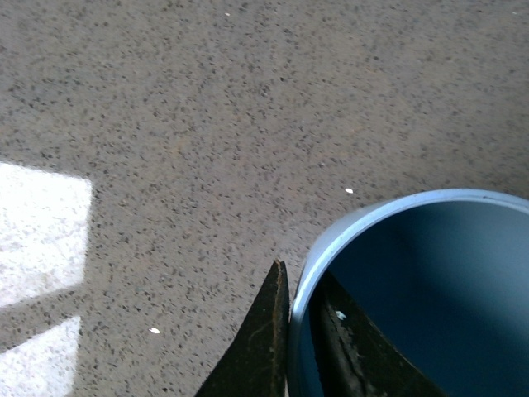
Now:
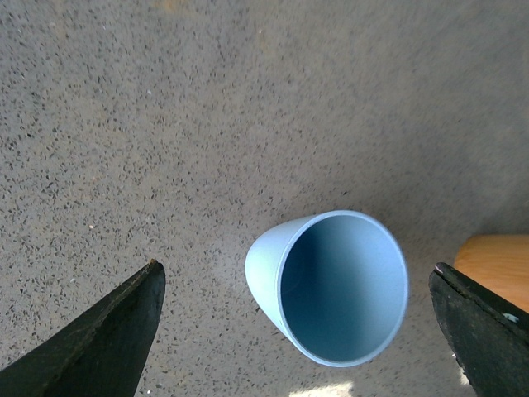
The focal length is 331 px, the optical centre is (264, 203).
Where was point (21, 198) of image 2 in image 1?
[275, 152]
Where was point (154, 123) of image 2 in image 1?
[423, 60]
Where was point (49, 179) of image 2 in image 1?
[303, 131]
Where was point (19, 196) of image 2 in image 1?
[272, 150]
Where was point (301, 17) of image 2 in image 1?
out of view
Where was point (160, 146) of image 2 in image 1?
[431, 90]
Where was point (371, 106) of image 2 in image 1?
out of view
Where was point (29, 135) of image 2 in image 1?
[282, 78]
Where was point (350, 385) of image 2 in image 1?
out of view
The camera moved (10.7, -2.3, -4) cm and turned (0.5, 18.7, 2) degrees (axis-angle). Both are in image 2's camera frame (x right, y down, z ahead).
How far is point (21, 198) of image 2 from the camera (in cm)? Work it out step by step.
Match in image 1: (275, 152)
Lens distortion: small
With the camera's turn undone = (275, 152) rotated by (-0.5, -18.7, -2) degrees = (162, 154)
Shift in x = 162 - 21 = 141 px
Pixels from centre = 162 - 264 = -102 px
Depth = (focal length * move right - pixels from centre * move ahead) / shift = (331 * 10.7 - (-102) * (-4)) / 141 = (3541.7 - 408) / 141 = 3133.7 / 141 = 22.2 cm
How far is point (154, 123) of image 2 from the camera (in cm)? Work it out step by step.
Match in image 1: (423, 60)
Lens distortion: small
With the camera's turn undone = (423, 60) rotated by (-0.5, -18.7, -2) degrees = (300, 73)
Shift in x = 300 - 154 = 146 px
Pixels from centre = 300 - 264 = 36 px
Depth = (focal length * move right - pixels from centre * move ahead) / shift = (331 * 10.7 - 36 * (-4)) / 146 = (3541.7 - (-144)) / 146 = 3685.7 / 146 = 25.2 cm
